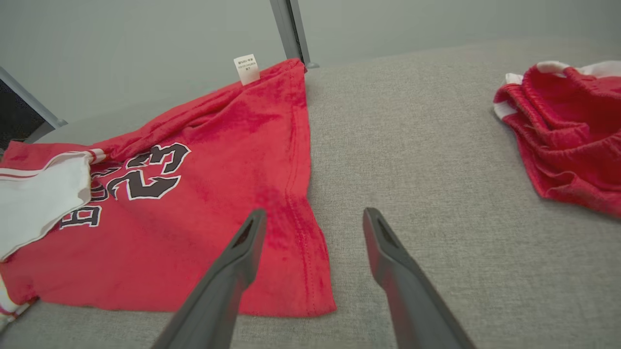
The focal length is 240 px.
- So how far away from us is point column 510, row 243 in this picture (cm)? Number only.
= 14
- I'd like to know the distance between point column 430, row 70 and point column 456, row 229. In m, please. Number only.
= 0.22
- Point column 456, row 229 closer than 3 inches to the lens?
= no
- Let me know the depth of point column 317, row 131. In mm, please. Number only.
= 249
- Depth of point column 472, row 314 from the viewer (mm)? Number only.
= 128
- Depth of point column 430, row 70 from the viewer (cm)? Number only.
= 29
